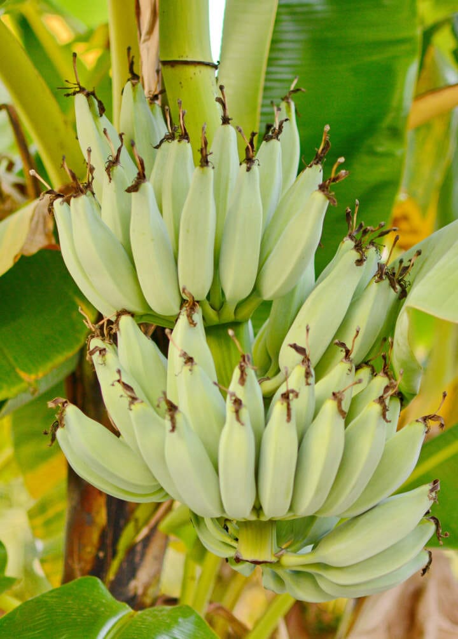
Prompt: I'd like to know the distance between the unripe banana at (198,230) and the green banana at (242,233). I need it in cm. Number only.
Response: 3.4

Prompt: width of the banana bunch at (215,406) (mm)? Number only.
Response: 312

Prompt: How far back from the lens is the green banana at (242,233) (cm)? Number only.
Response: 70.7

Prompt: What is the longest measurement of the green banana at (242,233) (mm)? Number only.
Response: 130

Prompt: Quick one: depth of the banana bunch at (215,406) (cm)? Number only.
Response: 68.9

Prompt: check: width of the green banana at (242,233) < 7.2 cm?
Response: yes

